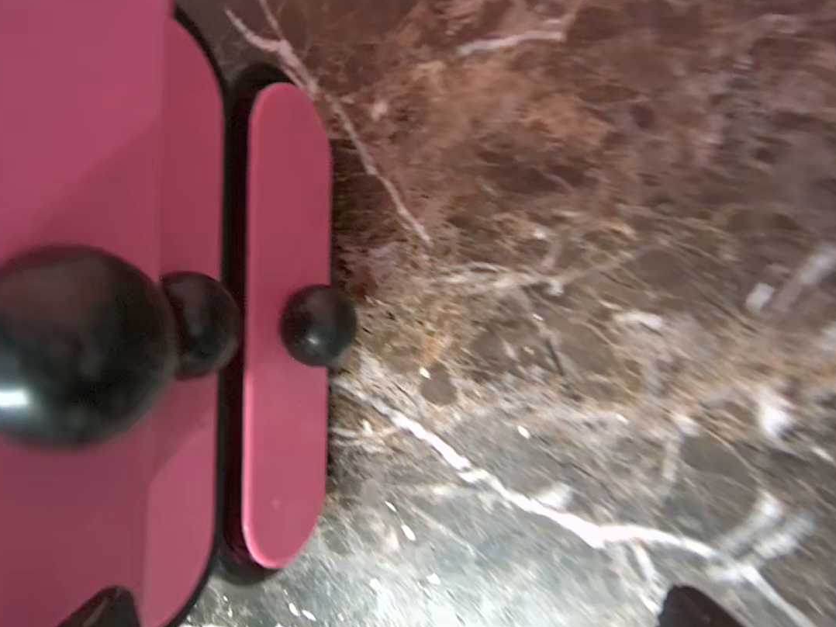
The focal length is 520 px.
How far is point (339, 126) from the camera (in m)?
0.243
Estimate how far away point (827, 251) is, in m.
0.160
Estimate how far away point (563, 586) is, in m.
0.195
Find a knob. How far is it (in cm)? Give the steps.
Position in the image: (67, 334)
Endpoints: (65, 247), (65, 447)
Apparent span = 447 - 247 = 200 px
Actual span ≈ 3.1 cm
Depth = focal length · actual span / apparent span = 520 · 3.1 / 200 = 8.1 cm
